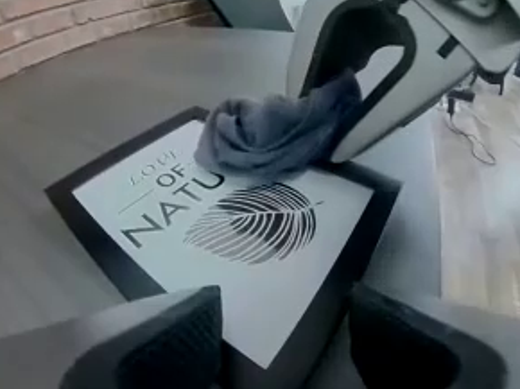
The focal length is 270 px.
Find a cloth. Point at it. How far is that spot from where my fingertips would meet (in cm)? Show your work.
Where the fingertips would meet: pixel (299, 281), depth ~ 11.0 cm
Cloth: pixel (268, 133), depth ~ 14.4 cm
Ahead = object depth - fingertip depth = 14.4 - 11.0 = 3.4 cm
Right of the fingertips ~ -1.5 cm
Down from the fingertips ~ -6.6 cm
Straight-line distance = sqrt(ahead**2 + right**2 + down**2) = sqrt(3.4**2 + (-1.5)**2 + (-6.6)**2) = 7.6 cm
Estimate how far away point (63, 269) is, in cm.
12.3
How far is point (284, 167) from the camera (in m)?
0.155
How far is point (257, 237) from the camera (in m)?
0.145
